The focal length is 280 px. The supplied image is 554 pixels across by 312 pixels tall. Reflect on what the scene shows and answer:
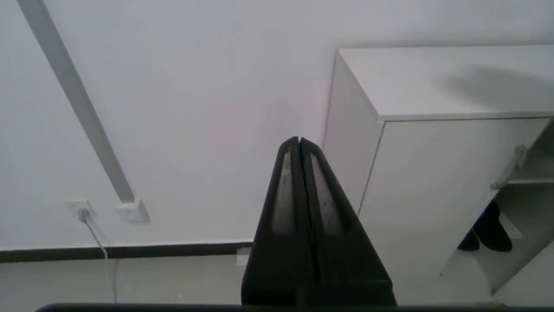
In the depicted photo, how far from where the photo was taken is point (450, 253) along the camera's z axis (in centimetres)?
54.4

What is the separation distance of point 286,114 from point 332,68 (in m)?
0.129

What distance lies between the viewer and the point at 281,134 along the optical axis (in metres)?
0.626

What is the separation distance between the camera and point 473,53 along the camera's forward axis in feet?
1.547

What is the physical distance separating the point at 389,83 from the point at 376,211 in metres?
0.183

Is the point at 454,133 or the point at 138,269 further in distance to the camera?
the point at 138,269

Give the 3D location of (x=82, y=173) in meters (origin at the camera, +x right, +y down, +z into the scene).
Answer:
(-0.456, 0.035, 0.673)

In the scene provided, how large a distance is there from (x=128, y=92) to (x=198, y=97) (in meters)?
0.132

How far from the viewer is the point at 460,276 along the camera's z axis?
750mm

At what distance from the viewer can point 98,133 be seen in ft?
1.939

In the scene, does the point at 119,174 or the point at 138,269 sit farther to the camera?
the point at 138,269

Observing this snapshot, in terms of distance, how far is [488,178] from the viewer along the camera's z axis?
40.0cm

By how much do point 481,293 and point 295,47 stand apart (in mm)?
755

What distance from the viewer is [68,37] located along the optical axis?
0.485 m

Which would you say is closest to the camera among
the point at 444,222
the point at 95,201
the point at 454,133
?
the point at 454,133

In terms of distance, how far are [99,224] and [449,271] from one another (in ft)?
3.148

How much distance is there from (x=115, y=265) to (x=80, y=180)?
1.097ft

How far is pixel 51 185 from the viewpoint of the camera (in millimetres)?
695

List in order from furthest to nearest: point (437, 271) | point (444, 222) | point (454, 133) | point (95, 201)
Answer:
1. point (95, 201)
2. point (437, 271)
3. point (444, 222)
4. point (454, 133)

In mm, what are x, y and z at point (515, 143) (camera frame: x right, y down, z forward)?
(303, -20, 359)

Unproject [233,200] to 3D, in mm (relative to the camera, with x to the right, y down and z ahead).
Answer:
(-112, 110, 756)

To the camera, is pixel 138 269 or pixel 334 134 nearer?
pixel 334 134

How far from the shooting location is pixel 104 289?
32.65 inches
